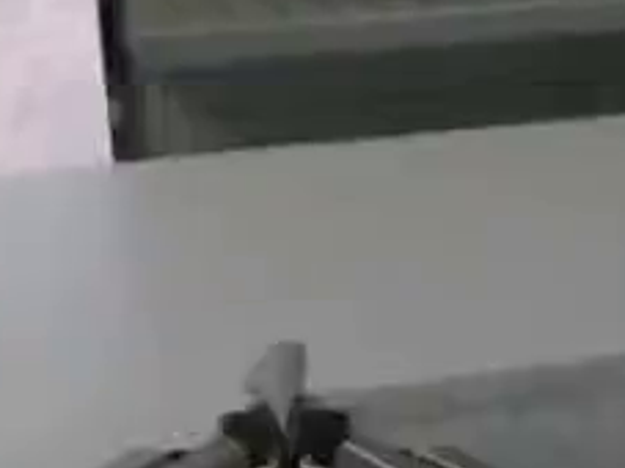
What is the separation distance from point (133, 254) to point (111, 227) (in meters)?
0.028

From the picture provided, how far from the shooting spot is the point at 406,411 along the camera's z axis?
0.888 feet

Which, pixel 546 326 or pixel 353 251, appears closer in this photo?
pixel 546 326

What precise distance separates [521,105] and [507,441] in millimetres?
1261

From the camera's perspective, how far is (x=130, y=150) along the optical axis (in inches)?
53.12

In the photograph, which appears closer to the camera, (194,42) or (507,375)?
(507,375)

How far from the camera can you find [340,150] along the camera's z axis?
1.518 feet

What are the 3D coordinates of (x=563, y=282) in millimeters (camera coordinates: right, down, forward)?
(90, 17, 341)

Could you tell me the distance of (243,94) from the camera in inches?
53.45

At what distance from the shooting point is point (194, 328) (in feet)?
1.019

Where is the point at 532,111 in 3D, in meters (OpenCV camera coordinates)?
(0.343, -0.195, 1.471)

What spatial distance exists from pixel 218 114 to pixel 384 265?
1040mm

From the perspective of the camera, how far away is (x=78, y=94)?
5.043ft

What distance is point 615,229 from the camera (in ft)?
1.239

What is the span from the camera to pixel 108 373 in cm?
28.7

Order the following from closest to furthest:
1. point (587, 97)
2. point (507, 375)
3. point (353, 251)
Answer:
point (507, 375)
point (353, 251)
point (587, 97)

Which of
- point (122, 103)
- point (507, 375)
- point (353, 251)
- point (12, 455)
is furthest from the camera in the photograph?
point (122, 103)

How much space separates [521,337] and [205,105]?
1.093 meters

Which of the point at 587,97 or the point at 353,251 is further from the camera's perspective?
the point at 587,97

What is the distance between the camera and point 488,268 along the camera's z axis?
0.349m

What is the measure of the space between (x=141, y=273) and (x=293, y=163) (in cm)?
12.3

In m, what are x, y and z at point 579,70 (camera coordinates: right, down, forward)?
(0.412, -0.257, 1.456)

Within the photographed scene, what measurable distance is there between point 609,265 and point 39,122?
1.354m
